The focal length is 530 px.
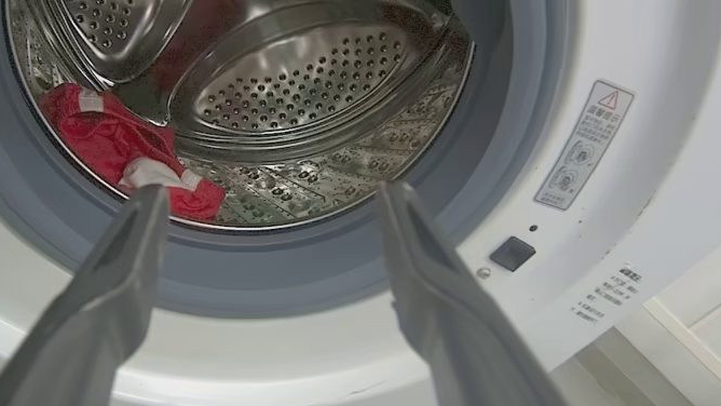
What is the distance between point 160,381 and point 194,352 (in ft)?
0.119

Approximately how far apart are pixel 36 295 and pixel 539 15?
355mm

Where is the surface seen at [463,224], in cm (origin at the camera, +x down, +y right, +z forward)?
(1.3, 6.3, 35.2)

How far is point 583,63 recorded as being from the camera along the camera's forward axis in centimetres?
30.1

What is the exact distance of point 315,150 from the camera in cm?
72.7

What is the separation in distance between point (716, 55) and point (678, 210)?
0.097 m

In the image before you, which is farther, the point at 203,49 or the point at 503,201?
the point at 203,49

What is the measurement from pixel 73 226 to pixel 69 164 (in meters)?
0.074

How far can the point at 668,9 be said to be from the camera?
285 mm

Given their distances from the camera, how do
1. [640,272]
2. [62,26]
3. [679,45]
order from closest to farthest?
[679,45]
[640,272]
[62,26]

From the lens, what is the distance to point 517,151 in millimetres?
327

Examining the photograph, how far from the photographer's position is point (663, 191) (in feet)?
1.099

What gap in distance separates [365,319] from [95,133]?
290 mm

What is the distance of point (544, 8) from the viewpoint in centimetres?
27.4

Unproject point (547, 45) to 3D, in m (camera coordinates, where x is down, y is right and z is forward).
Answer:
(-0.082, 0.096, 0.289)

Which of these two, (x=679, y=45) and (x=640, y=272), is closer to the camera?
(x=679, y=45)

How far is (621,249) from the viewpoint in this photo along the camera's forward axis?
1.176ft

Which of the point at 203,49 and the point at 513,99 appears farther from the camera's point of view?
the point at 203,49

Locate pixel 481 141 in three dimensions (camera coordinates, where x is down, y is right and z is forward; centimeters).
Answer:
(-3.6, 7.1, 33.2)

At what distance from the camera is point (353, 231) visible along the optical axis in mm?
402

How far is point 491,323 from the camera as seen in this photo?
7.4cm

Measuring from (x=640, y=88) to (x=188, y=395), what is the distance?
365mm

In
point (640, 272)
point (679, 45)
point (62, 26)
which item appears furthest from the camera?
point (62, 26)
